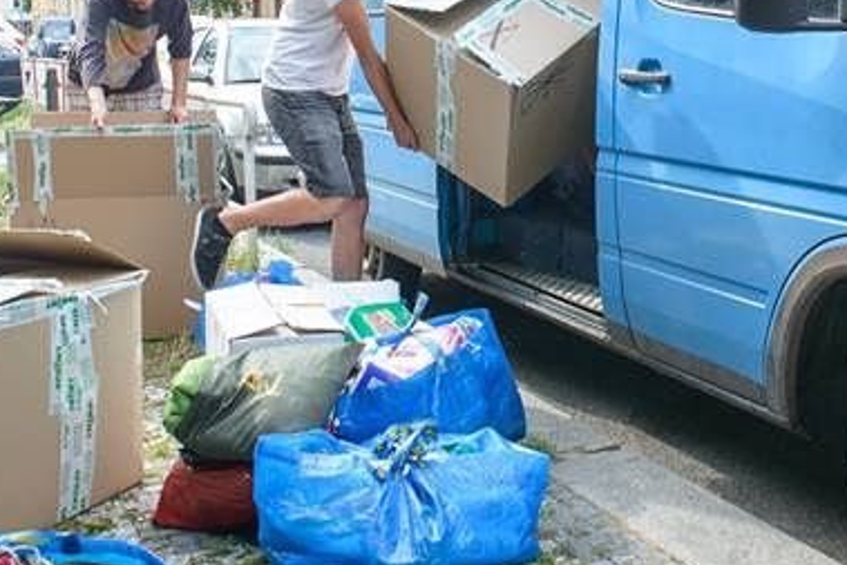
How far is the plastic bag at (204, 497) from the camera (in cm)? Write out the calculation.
Edge pixels: (153, 510), (256, 510)
Physical span ≈ 26.7 cm
Span in the image = 256 - 153 = 103 px
Focal length ≈ 1420 px
Distance from the camera = focal length · physical span / span in the image = 1420 · 26.7 / 103 = 368.1 cm
